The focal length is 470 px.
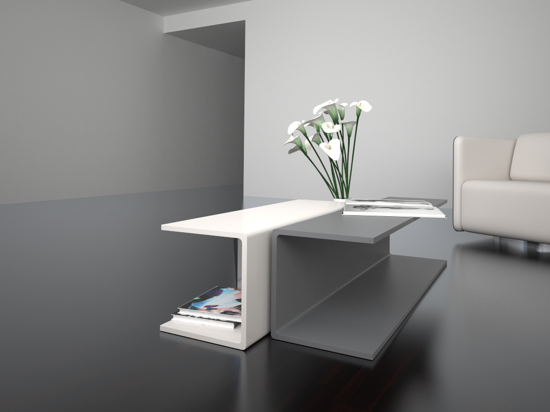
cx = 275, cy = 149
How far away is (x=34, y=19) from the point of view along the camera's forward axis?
5082 millimetres

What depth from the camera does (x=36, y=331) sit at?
1.39m

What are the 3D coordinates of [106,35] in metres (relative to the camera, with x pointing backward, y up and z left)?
(-5.91, 1.43, 2.10)

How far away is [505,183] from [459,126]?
2114 mm

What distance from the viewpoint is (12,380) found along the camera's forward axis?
1.09 meters

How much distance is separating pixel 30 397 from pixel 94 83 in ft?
17.1

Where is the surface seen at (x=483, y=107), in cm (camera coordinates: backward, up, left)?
(-465, 41, -205)

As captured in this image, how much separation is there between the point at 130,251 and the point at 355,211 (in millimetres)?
1388

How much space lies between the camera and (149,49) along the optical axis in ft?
21.5

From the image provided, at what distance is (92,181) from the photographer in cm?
573

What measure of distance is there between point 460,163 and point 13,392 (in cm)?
265

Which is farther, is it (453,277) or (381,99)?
(381,99)

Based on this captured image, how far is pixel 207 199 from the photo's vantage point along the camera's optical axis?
5.54 m

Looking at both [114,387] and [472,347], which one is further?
[472,347]

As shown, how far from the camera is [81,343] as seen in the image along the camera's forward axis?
1305mm

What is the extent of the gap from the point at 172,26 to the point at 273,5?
166 cm

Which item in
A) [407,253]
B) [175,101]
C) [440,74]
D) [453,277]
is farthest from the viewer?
[175,101]

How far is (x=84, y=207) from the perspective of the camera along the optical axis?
455 centimetres

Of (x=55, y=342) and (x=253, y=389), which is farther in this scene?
(x=55, y=342)

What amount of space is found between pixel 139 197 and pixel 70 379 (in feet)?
15.4

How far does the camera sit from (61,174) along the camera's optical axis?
5.37 metres

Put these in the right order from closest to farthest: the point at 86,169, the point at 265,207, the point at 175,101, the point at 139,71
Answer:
1. the point at 265,207
2. the point at 86,169
3. the point at 139,71
4. the point at 175,101

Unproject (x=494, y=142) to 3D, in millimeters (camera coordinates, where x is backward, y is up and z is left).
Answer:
(-3199, 43, -1484)
